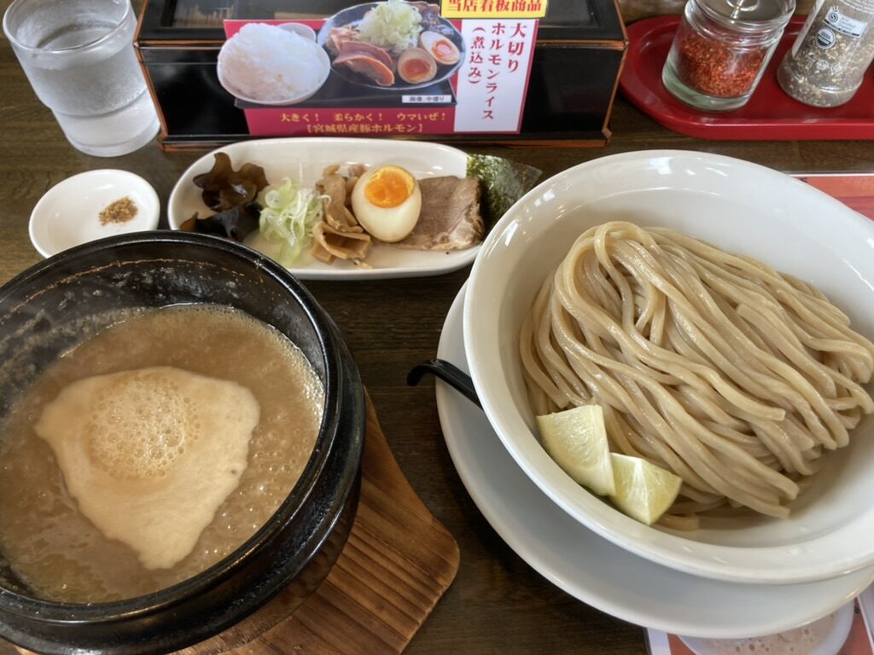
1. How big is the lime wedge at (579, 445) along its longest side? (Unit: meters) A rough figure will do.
around 0.05 meters
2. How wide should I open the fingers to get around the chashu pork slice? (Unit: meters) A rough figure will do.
around 0.06 meters
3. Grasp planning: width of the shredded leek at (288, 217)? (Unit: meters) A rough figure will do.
around 0.04 meters
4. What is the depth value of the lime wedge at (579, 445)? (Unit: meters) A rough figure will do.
around 0.47 meters
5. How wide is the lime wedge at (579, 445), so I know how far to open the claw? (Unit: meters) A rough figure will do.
around 0.03 meters
